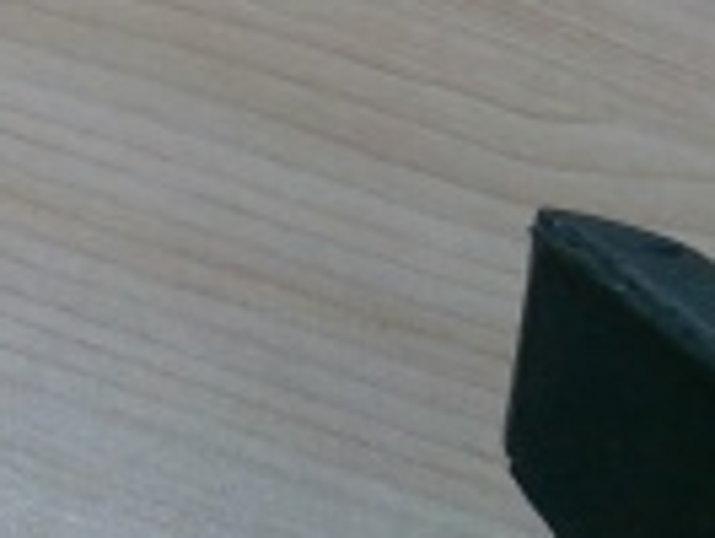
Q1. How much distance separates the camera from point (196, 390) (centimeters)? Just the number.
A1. 17.2

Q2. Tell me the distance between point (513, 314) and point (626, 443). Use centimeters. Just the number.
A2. 9.8

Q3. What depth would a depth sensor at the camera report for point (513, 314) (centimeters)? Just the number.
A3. 19.1

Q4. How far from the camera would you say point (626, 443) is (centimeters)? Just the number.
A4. 9.3

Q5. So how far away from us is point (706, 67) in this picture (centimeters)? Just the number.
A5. 22.6

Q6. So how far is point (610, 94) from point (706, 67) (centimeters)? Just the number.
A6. 2.0

